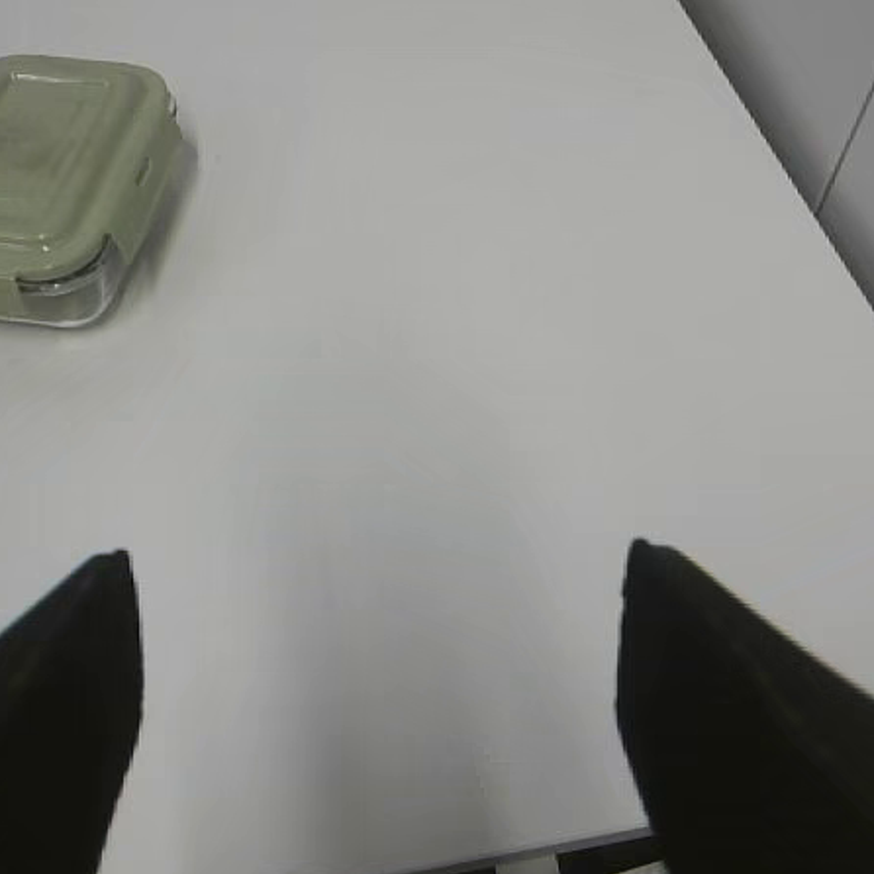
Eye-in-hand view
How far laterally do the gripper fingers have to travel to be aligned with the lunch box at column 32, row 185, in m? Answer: Looks like 0.140 m left.
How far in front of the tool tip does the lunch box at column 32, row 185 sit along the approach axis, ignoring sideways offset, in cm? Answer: Around 31.6 cm to go.
